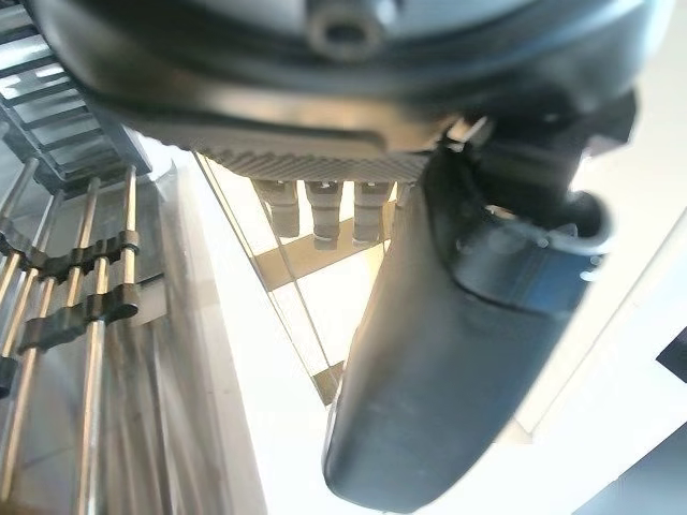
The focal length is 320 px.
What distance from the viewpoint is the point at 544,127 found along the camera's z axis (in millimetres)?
50

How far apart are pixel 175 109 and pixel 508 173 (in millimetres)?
54

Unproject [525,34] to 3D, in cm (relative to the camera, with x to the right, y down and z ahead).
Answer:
(2.1, -3.1, 4.2)

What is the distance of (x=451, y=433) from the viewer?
69 millimetres

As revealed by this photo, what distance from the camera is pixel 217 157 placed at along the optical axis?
7.4cm

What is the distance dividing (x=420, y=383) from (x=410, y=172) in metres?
0.046

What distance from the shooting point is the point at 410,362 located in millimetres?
63

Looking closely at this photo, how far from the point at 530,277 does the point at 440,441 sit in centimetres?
4.3

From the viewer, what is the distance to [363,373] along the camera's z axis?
0.228 feet

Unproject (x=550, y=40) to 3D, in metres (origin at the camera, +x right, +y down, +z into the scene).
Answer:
(0.025, -0.030, 0.042)

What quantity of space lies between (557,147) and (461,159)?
0.56 inches

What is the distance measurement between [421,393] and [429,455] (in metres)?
0.019

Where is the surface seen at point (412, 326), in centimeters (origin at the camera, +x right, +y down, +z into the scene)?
(1.0, 1.0, 5.9)

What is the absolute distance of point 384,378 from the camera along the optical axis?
0.067 meters

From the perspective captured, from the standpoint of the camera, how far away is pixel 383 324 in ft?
0.207

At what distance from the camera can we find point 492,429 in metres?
0.066

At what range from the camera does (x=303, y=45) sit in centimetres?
4.4

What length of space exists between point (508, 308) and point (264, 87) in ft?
0.163
